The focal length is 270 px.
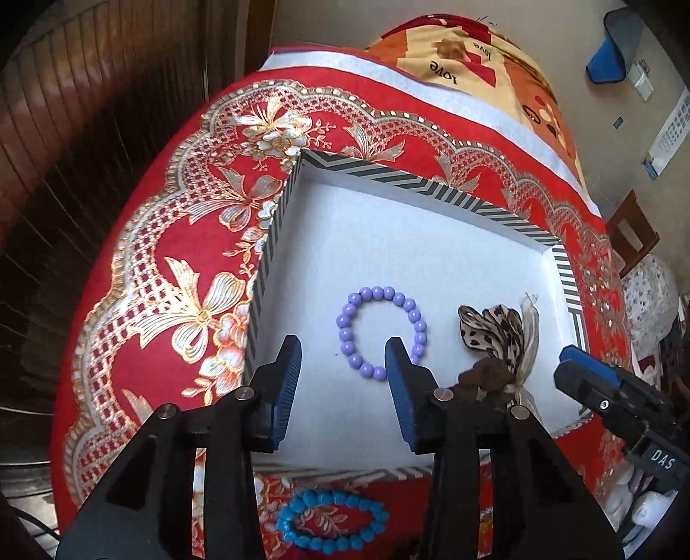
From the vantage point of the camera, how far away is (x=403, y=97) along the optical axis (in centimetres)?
28.2

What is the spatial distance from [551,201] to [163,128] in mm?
667

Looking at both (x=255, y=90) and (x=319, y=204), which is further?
(x=255, y=90)

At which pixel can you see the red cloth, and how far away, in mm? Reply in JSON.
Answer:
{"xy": [142, 275], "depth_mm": 161}

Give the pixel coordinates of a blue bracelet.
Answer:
(332,519)

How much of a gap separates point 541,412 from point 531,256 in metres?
0.189

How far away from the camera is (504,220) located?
0.247 m

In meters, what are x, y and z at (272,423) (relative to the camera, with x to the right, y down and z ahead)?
(-0.021, 0.042, 0.070)

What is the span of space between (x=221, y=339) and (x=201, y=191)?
0.133 metres

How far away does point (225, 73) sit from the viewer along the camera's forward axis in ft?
1.370

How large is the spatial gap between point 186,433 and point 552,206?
504mm

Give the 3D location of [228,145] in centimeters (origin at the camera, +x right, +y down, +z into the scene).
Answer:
(-11.7, -14.1, 23.2)

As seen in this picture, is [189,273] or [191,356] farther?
[189,273]

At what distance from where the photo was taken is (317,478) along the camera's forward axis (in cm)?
10.8

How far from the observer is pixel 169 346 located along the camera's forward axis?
0.484 ft

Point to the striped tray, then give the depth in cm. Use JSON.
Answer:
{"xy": [431, 182], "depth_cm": 21.9}

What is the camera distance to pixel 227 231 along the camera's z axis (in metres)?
0.193

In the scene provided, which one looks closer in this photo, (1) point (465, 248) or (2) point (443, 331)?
(2) point (443, 331)

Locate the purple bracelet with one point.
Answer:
[382, 332]

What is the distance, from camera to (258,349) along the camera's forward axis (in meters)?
0.145

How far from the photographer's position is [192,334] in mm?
155
